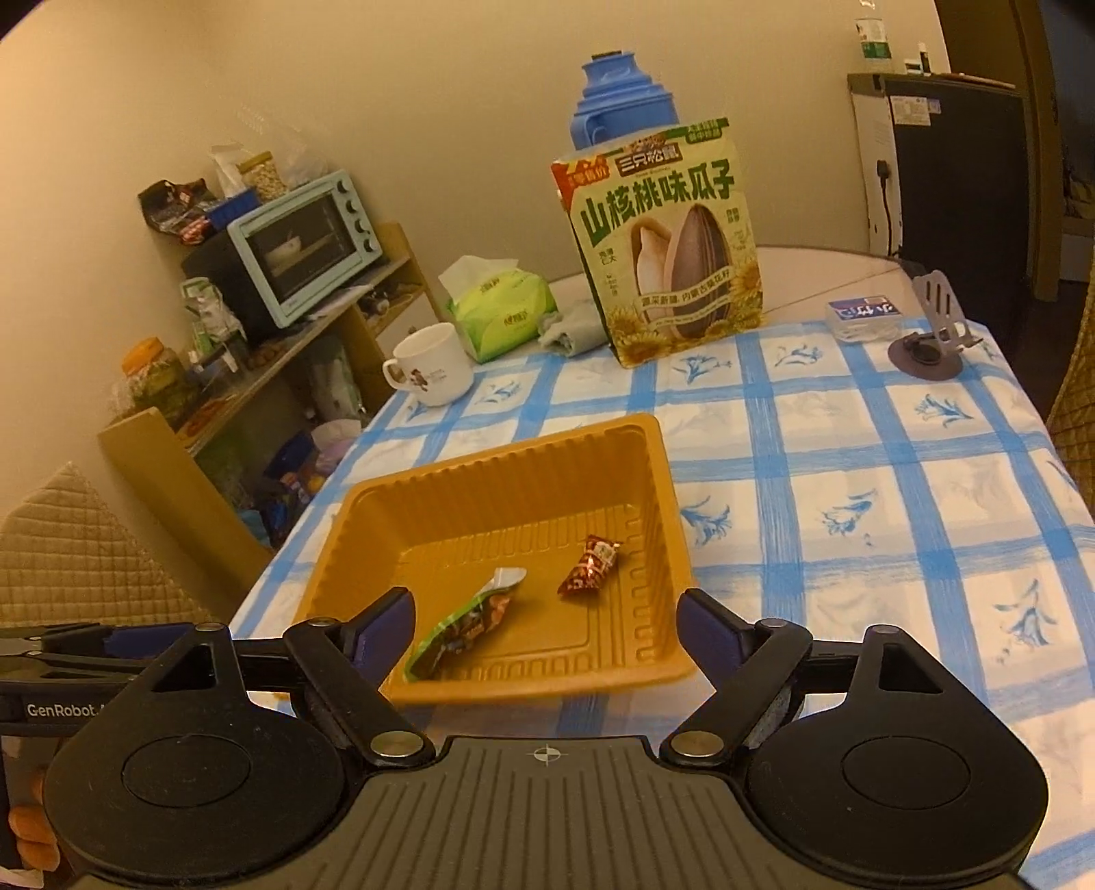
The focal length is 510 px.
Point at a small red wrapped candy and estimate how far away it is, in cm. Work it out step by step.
Pixel: (589, 565)
Edge pixels: (578, 593), (608, 539)
Span in the image = sqrt((608 - 578)^2 + (593 - 539)^2) = 62 px
Actual span ≈ 4.4 cm
Depth = focal length * actual span / span in the image = 510 * 4.4 / 62 = 36.2 cm
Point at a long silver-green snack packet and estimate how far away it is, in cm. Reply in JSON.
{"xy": [466, 630], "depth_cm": 33.8}
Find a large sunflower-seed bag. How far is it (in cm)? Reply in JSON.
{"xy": [668, 247], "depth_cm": 48.8}
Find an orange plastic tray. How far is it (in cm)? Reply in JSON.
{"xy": [480, 473], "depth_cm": 41.4}
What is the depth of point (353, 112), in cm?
106.9
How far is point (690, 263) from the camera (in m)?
0.501
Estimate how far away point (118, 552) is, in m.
0.748
